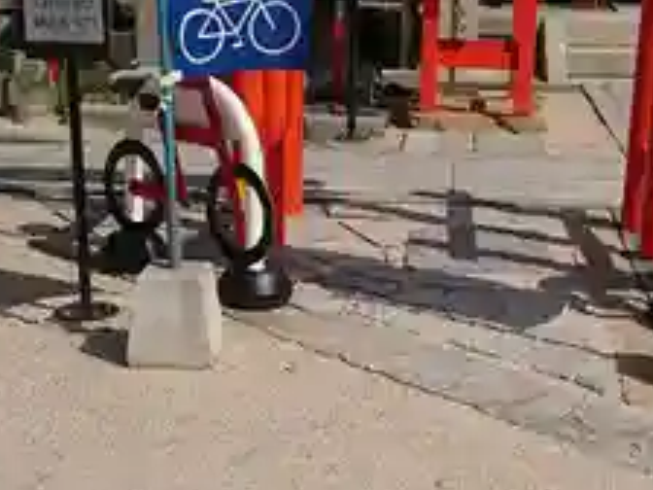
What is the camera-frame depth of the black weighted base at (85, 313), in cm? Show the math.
Edge pixels: (57, 322), (113, 302)
True size parallel to the image plane: about 24.4 cm
Apparent size = sqrt((113 - 57)^2 + (322 - 302)^2) = 59 px
Focal length: about 1450 px
Distance from the camera = focal length * true size / apparent size = 1450 * 24.4 / 59 = 599.7 cm
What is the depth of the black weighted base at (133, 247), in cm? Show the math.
Edge pixels: (97, 250), (164, 250)
True size parallel to the image plane: about 30.3 cm
Apparent size = 164 - 97 = 67 px
Distance from the camera = focal length * true size / apparent size = 1450 * 30.3 / 67 = 655.7 cm
